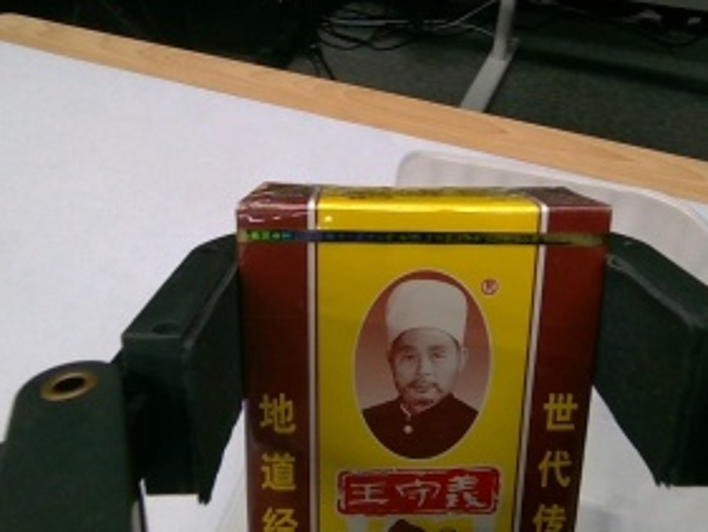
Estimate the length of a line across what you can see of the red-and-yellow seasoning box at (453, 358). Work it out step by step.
Actual size ≈ 5.6 cm
Endpoints: (245, 358), (593, 358)
Size in pixels = 593 - 245 = 348 px
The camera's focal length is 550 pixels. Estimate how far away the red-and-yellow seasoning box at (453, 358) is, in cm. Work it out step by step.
Depth = focal length · actual size / size in pixels = 550 · 5.6 / 348 = 8.9 cm
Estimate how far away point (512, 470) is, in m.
0.09
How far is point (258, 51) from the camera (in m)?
1.59
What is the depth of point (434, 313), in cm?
8.6
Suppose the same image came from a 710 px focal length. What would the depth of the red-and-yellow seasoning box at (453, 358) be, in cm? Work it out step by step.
Depth = focal length · actual size / size in pixels = 710 · 5.6 / 348 = 11.4 cm
